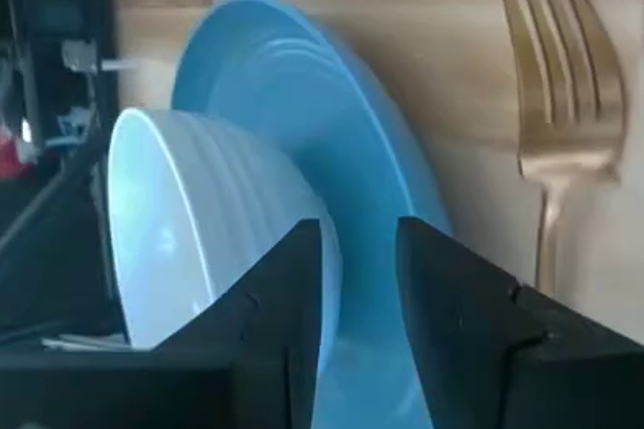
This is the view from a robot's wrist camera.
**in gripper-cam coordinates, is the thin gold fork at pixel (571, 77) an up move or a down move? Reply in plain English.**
Needs to go up.

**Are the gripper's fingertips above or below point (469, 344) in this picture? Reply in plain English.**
The gripper's fingertips appear above point (469, 344) in the picture.

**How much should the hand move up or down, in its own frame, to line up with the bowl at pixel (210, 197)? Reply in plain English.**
Go 21 mm down.

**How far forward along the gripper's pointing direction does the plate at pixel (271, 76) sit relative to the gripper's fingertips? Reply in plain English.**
169 mm.

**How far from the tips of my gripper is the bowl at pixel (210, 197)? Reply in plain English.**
I estimate 77 mm.

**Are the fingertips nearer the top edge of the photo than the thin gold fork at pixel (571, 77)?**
No.

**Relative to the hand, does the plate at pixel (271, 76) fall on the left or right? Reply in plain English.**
The answer is left.

